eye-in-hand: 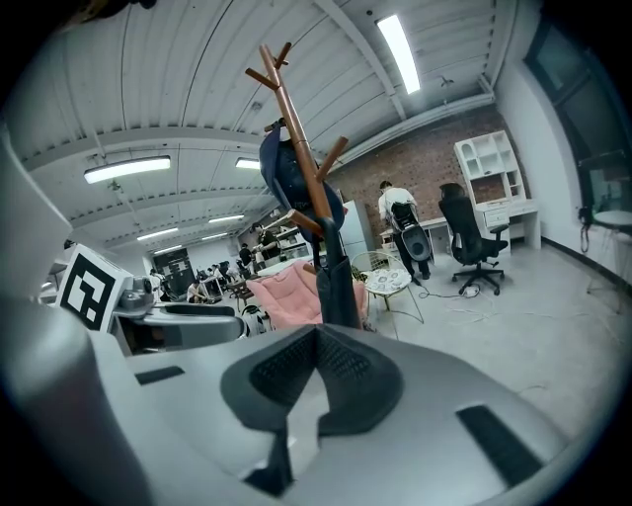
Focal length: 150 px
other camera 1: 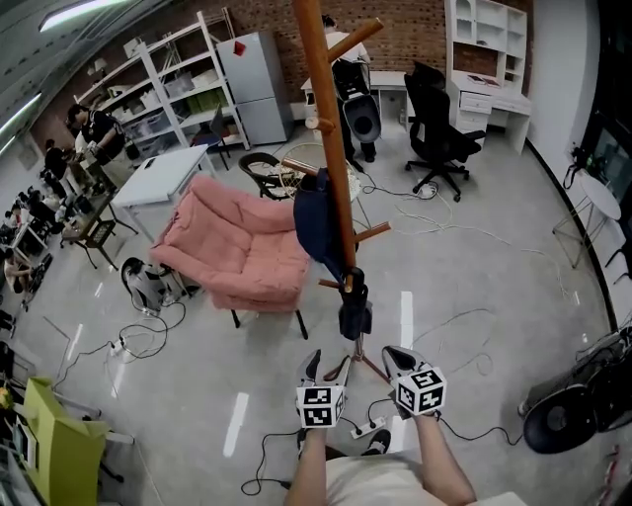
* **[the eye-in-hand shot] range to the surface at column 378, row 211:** 2.9 m
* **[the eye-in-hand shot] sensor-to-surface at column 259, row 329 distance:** 1.6 m
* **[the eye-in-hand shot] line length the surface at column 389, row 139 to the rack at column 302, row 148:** 3.0 m
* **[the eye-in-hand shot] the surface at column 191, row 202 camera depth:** 2.8 m
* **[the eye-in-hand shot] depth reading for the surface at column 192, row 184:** 2.3 m
